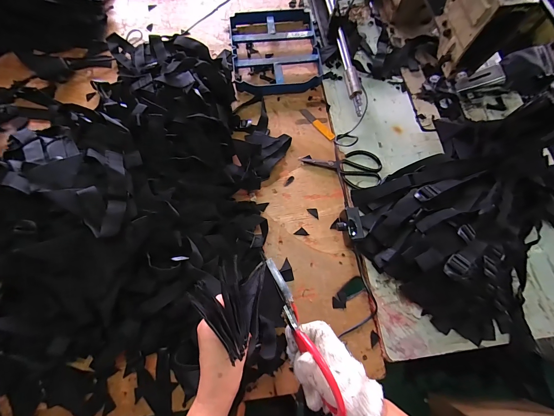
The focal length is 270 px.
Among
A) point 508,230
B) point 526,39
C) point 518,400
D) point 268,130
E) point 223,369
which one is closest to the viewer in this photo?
point 223,369

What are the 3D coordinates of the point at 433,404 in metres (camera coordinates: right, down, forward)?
(0.622, 0.783, 1.083)

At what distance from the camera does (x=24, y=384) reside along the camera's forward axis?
47.4 centimetres

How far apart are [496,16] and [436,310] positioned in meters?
0.541

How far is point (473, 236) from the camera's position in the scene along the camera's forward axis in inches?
18.34

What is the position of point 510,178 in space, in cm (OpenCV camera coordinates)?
(44.6, -5.6, 52.0)

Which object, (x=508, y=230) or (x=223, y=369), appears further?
(x=508, y=230)

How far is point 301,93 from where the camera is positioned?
0.688 meters

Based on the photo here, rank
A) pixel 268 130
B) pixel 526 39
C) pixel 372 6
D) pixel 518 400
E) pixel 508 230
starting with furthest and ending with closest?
pixel 526 39, pixel 518 400, pixel 372 6, pixel 268 130, pixel 508 230

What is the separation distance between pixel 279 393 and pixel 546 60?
3.050 feet

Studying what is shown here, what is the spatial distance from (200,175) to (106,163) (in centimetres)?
14.9

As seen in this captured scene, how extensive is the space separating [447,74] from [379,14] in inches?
12.57

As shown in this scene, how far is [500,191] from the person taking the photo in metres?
0.502

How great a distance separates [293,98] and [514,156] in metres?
0.479

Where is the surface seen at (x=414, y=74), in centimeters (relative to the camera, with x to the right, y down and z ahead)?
(35.8, -34.8, 71.1)

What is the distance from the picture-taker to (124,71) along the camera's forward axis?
0.700 meters

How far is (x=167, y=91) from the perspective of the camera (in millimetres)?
516

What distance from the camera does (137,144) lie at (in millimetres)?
476

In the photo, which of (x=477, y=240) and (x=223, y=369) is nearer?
(x=223, y=369)

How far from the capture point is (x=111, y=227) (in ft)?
1.416

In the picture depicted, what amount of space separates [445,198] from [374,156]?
184mm

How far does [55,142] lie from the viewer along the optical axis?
46.8 centimetres

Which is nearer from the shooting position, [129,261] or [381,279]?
[129,261]
